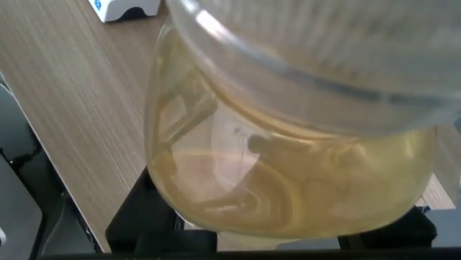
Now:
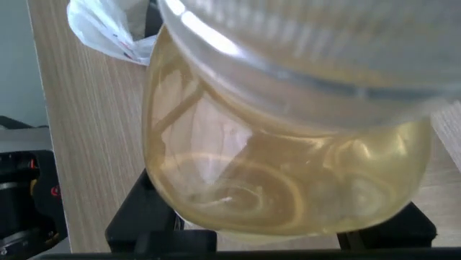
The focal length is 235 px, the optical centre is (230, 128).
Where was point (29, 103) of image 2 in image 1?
out of view
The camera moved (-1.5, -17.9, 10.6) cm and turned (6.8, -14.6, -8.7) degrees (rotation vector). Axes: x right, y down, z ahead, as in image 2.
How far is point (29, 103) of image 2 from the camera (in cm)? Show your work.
Match in image 1: out of view, so can't triangulate
Depth ≈ 87.4 cm
